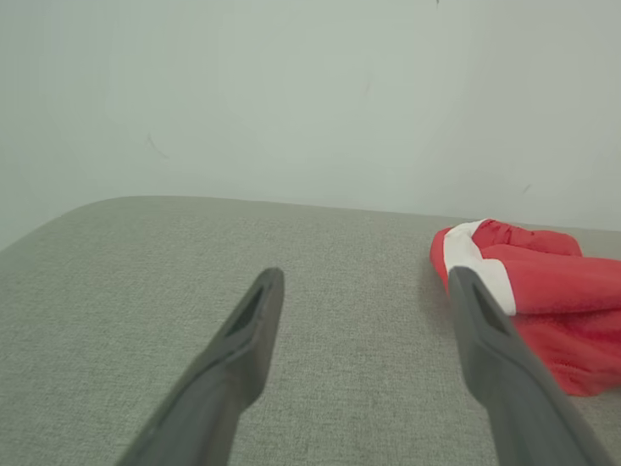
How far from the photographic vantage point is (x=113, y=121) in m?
0.67

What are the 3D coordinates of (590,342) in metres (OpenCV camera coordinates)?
(0.174, 0.068, 0.229)

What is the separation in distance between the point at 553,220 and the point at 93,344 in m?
0.66

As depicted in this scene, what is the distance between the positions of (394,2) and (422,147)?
0.20m

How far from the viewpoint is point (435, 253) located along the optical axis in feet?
1.04

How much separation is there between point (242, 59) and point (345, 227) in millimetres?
322

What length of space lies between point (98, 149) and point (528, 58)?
653 mm

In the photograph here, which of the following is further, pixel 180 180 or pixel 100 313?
pixel 180 180

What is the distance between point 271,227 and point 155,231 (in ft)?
0.37

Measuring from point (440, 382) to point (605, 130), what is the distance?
1.816 ft

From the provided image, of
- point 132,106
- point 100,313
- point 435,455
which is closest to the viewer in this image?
point 435,455

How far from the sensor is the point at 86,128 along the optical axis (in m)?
0.68

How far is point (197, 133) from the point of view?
0.66 metres

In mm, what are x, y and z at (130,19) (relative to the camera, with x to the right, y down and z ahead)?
(-241, -289, 607)

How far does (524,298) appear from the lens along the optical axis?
0.24 m

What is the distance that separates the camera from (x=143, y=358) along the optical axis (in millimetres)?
265

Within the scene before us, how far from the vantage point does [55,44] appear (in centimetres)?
63.3

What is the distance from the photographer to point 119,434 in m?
0.22

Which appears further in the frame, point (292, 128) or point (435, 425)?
point (292, 128)

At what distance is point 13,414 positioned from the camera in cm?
23.4

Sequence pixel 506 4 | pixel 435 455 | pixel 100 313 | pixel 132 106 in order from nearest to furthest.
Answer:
pixel 435 455 → pixel 100 313 → pixel 506 4 → pixel 132 106

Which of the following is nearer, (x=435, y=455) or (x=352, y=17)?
(x=435, y=455)

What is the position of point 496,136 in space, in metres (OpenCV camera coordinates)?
(0.280, -0.146, 0.599)
